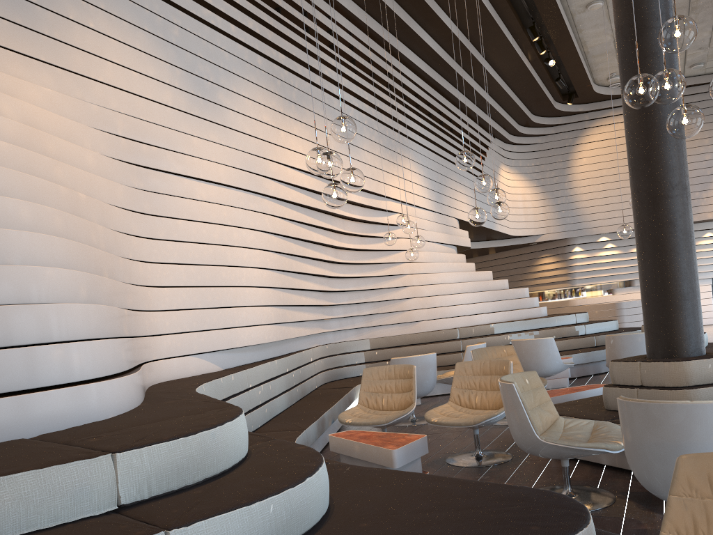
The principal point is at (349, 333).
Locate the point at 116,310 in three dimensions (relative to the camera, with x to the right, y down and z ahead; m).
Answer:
(-1.31, -0.13, 3.46)

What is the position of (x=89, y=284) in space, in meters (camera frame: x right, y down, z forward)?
(-1.36, -0.26, 3.22)

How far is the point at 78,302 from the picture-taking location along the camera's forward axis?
10.0 ft

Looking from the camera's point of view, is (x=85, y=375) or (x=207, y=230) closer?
(x=85, y=375)

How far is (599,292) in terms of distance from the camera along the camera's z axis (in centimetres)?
1701

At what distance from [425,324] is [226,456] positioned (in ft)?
24.3

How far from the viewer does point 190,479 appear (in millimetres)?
1990

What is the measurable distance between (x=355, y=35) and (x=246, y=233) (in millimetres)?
4256

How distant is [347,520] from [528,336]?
26.5 feet

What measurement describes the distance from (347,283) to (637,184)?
4.71 meters

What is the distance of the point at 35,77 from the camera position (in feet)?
12.6

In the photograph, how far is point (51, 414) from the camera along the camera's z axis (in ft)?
7.91

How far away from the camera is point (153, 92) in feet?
15.5

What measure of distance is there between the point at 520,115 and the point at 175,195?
1189cm

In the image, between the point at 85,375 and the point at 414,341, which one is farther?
the point at 414,341

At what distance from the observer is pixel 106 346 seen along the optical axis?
2.88 metres

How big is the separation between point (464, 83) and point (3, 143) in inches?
396

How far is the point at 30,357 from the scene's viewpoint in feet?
8.12

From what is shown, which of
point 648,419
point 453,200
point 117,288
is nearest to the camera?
point 648,419

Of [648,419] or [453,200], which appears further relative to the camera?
[453,200]

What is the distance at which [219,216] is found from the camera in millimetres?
5311

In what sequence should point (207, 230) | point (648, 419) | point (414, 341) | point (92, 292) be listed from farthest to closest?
point (414, 341), point (207, 230), point (92, 292), point (648, 419)

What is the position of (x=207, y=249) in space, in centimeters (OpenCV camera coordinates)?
(-119, -71, 513)
